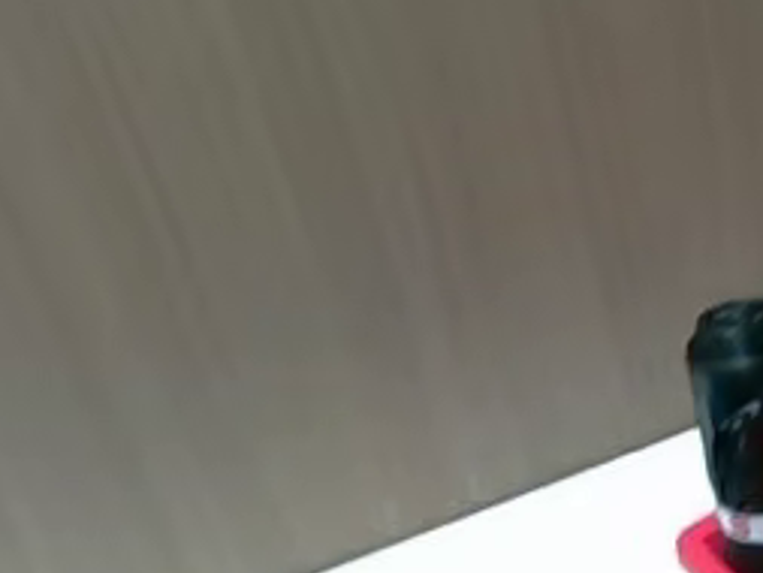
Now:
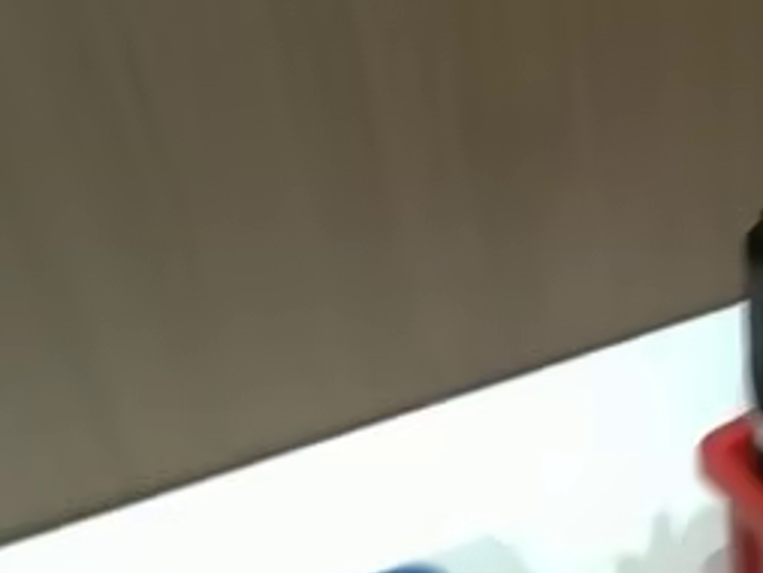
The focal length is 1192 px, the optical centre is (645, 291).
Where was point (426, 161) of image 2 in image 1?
[438, 292]
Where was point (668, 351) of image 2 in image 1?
[683, 453]
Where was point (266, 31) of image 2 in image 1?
[283, 189]
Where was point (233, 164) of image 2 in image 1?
[262, 307]
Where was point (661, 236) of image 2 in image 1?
[669, 346]
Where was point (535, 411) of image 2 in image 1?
[557, 517]
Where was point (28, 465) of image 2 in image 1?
out of view
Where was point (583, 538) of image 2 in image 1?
out of view
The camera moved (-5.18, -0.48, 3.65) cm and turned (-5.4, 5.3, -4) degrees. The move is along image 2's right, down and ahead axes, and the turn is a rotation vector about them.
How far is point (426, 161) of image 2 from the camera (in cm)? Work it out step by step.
Same point in image 1: (438, 292)
Lens distortion: small
With the camera's turn undone = (438, 292) rotated by (5.4, -5.3, 4) degrees = (325, 159)
Parallax in x = 325 - 426 = -101 px
Pixels from centre = 325 - 645 = -320 px
Depth = (focal length × move right - pixels from centre × move ahead) / parallax = (1192 × (-5.18) - (-320) × 3.65) / (-101) = (-6174.56 - (-1168)) / (-101) = -5006.56 / (-101) = 49.6 cm
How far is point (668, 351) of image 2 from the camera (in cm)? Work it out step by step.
Same point in image 1: (683, 453)
Lens distortion: small
With the camera's turn undone = (683, 453) rotated by (5.4, -5.3, 4) degrees = (565, 338)
Parallax in x = 565 - 668 = -103 px
Pixels from centre = 565 - 645 = -80 px
Depth = (focal length × move right - pixels from centre × move ahead) / parallax = (1192 × (-5.18) - (-80) × 3.65) / (-103) = (-6174.56 - (-292)) / (-103) = -5882.56 / (-103) = 57.1 cm
